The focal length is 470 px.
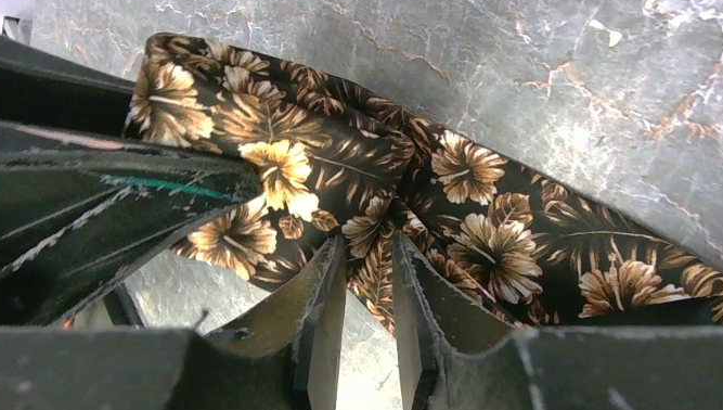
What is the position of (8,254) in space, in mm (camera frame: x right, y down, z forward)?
(-92, 13, 123)

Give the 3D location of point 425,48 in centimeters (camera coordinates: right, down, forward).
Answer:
(2.1, -5.1, 15.2)

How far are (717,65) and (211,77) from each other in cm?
12.3

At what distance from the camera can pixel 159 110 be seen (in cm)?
12.7

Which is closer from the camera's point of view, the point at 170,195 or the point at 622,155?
the point at 622,155

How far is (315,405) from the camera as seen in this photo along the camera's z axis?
75 mm

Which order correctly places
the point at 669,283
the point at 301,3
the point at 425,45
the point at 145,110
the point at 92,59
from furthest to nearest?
the point at 92,59, the point at 301,3, the point at 425,45, the point at 145,110, the point at 669,283

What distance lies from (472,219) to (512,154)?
22mm

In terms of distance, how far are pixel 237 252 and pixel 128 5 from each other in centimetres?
23.5

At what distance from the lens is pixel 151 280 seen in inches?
11.94

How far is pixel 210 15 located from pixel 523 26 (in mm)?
168

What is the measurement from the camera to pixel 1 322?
127mm

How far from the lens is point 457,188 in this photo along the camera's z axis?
0.464 feet

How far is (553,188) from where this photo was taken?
12.4 cm

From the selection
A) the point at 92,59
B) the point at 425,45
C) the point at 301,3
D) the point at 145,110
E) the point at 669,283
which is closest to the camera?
the point at 669,283

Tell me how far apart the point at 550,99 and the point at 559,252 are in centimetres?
4.1

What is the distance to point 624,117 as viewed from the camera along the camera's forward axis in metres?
0.11

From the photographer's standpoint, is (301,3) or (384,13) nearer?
(384,13)

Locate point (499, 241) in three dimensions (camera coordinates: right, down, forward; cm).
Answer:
(3.9, 1.0, 13.3)

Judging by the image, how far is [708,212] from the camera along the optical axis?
10.4 cm

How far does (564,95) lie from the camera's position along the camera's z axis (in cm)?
12.3

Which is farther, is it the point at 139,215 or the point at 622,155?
the point at 139,215
